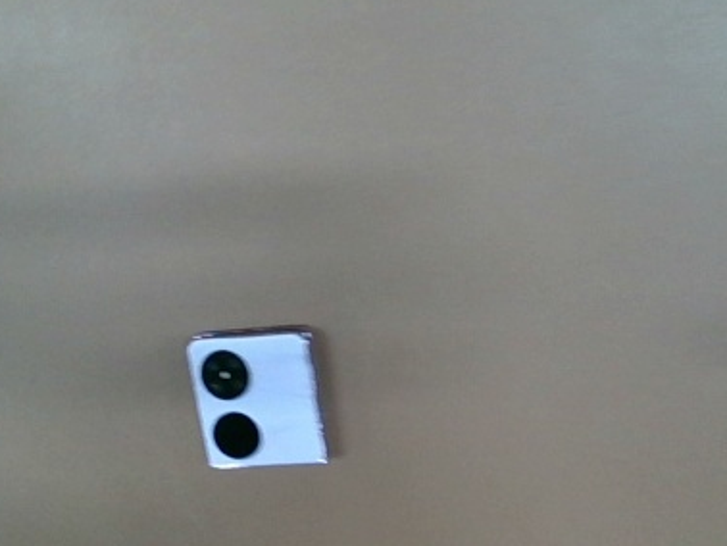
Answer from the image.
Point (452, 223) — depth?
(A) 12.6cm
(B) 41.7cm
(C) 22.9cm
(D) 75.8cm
(B) 41.7cm
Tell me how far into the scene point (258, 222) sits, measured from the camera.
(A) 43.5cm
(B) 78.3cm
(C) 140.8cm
(A) 43.5cm
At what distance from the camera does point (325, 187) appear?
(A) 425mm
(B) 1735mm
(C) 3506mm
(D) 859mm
(A) 425mm
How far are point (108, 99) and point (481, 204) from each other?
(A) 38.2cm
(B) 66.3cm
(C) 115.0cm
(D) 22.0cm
(D) 22.0cm
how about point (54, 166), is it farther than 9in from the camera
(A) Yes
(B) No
(A) Yes
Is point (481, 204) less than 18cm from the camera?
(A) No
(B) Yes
(A) No
